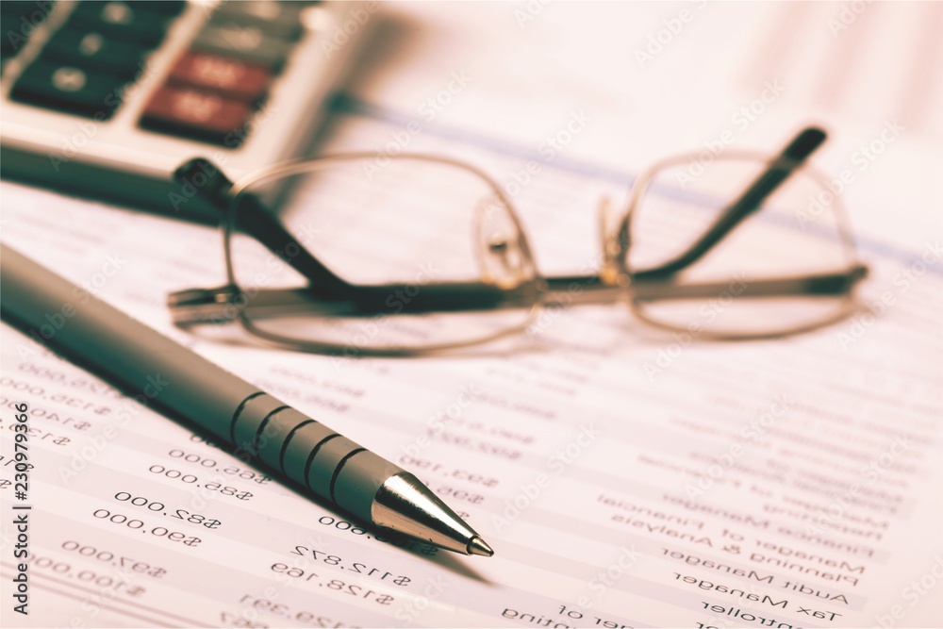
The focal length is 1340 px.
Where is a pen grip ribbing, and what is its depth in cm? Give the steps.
Location: (309, 453)
Edges: (236, 411), (377, 490)
Size in the image = √((377 - 236)² + (490 - 411)²) = 162 px
Real size ≈ 2.3 cm
Distance = focal length · real size / size in the image = 1340 · 2.3 / 162 = 19.0 cm
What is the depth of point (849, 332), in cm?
24.2
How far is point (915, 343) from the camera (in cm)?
24.0
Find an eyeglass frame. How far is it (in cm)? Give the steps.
Location: (535, 288)
Edges: (167, 302), (855, 250)
Size in the image = √((855 - 167)² + (302 - 250)²) = 690 px
Real size ≈ 12.3 cm
Distance = focal length · real size / size in the image = 1340 · 12.3 / 690 = 23.9 cm
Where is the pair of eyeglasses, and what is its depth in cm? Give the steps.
Location: (484, 259)
Edges: (168, 302), (852, 245)
Size in the image = √((852 - 168)² + (302 - 245)²) = 686 px
Real size ≈ 12.6 cm
Distance = focal length · real size / size in the image = 1340 · 12.6 / 686 = 24.6 cm
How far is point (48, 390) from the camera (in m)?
0.201
